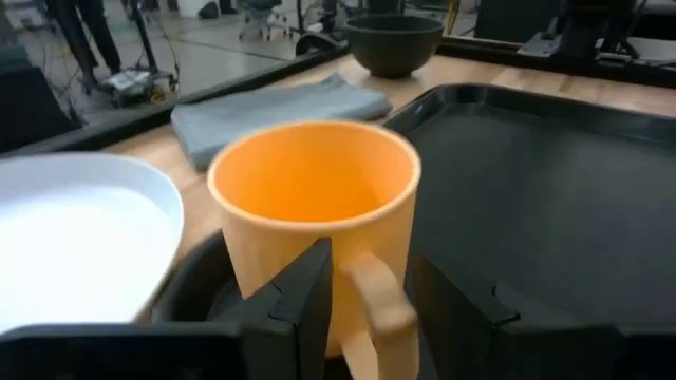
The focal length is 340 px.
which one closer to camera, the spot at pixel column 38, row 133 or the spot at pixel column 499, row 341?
The spot at pixel column 499, row 341

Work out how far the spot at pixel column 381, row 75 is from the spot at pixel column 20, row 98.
Roughly 237.3 centimetres

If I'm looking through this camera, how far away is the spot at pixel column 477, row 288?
Roughly 7.2 centimetres

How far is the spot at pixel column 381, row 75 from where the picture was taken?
Roughly 52.3 centimetres

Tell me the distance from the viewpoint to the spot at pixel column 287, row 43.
Roughly 411.8 centimetres

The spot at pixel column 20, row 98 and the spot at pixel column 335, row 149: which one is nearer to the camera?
The spot at pixel column 335, row 149

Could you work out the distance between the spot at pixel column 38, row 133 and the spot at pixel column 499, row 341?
Roughly 273.5 centimetres

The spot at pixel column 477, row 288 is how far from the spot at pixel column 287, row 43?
Roughly 449.0 centimetres

